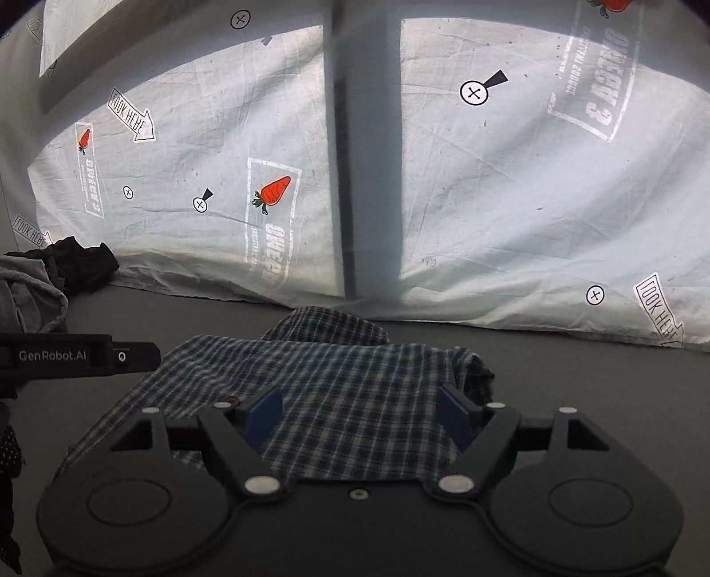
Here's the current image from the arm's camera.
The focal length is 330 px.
**Question:** Need depth of pixel (558, 493) from the camera.
**Answer:** 4.7 cm

**Question:** Need depth of pixel (308, 78) from the camera.
**Answer:** 30.5 cm

**Question:** Need depth of pixel (573, 387) from the camera.
**Answer:** 30.5 cm

**Question:** Need depth of pixel (289, 70) from the camera.
**Answer:** 30.4 cm

**Question:** Need depth of pixel (487, 282) from the camera.
**Answer:** 39.4 cm

